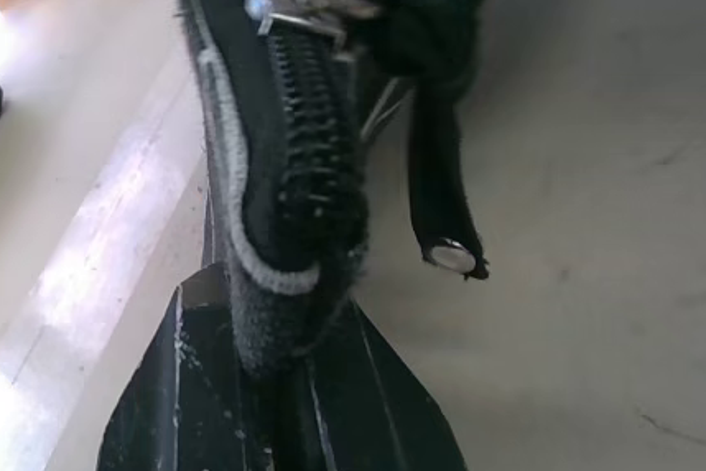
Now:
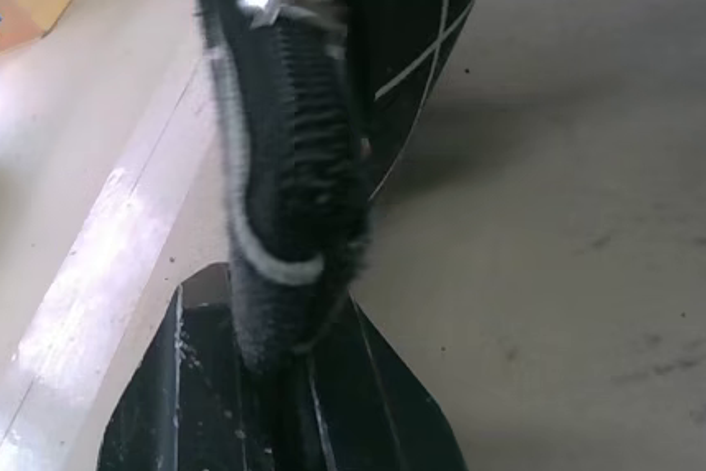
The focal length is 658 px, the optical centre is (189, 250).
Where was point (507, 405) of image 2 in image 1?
[558, 322]
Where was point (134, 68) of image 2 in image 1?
[165, 4]
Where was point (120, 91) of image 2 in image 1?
[151, 27]
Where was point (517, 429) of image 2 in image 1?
[568, 345]
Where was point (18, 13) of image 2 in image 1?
out of view
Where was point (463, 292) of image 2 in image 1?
[511, 208]
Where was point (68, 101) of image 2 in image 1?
[96, 39]
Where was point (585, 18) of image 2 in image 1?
out of view
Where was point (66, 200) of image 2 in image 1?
[92, 134]
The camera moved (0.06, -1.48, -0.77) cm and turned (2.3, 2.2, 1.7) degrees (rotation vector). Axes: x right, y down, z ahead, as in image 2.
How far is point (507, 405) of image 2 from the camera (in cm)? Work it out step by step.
Same point in image 1: (558, 322)
Lens distortion: small
With the camera's turn undone = (558, 322) rotated by (-2.3, -2.2, -1.7) degrees = (529, 337)
Disparity in y = 337 - 405 = -68 px
Pixels from centre = 337 - 250 = 87 px
Depth = (focal length * move down - pixels from centre * move ahead) / disparity = (658 * (-1.48) - 87 * (-0.77)) / (-68) = (-973.84 - (-66.99)) / (-68) = -906.85 / (-68) = 13.3 cm
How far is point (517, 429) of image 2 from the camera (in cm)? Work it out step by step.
Same point in image 1: (568, 345)
Lens distortion: small
With the camera's turn undone = (568, 345) rotated by (-2.3, -2.2, -1.7) degrees = (540, 359)
Disparity in y = 359 - 429 = -70 px
Pixels from centre = 359 - 250 = 109 px
Depth = (focal length * move down - pixels from centre * move ahead) / disparity = (658 * (-1.48) - 109 * (-0.77)) / (-70) = (-973.84 - (-83.93)) / (-70) = -889.91 / (-70) = 12.7 cm
